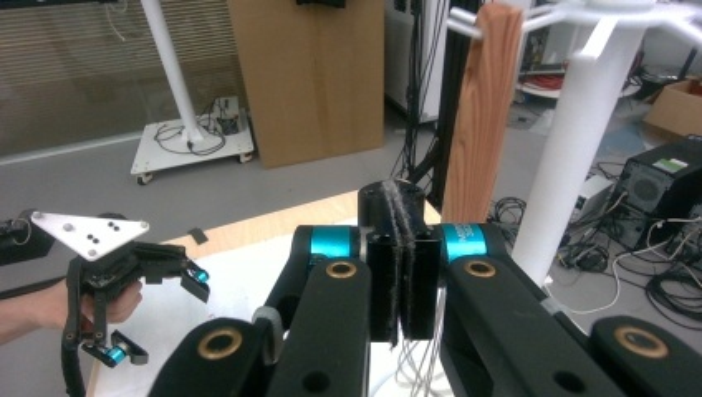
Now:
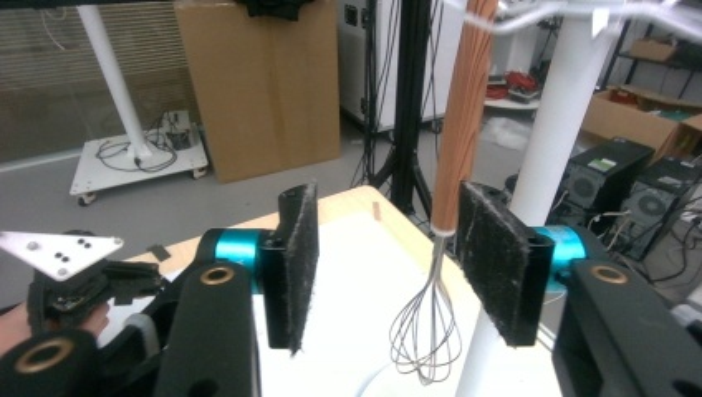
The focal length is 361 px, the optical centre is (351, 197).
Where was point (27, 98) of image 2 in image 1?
[97, 84]
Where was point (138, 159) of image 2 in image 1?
[190, 143]
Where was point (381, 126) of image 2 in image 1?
[425, 116]
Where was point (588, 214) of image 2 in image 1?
[650, 219]
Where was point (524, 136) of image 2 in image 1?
hidden
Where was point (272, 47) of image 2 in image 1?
[318, 34]
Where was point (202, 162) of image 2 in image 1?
[249, 148]
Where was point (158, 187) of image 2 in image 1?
[207, 170]
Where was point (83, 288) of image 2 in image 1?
[114, 267]
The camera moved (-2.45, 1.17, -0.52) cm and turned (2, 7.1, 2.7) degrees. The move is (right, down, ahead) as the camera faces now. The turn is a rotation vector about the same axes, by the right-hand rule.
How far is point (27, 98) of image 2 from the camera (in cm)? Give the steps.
Match in image 1: (97, 84)
Lens distortion: small
Without the rotation = (97, 84) rotated by (-2, -7.1, -2.7) degrees = (21, 101)
Disparity in x = 21 - 27 = -6 px, too small to triangulate
Estimated depth ≈ 202.9 cm
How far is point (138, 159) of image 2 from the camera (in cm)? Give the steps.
Match in image 1: (190, 143)
Lens distortion: small
Without the rotation = (190, 143) rotated by (-2, -7.1, -2.7) degrees = (132, 162)
Disparity in x = 132 - 138 = -6 px, too small to triangulate
Estimated depth ≈ 200.8 cm
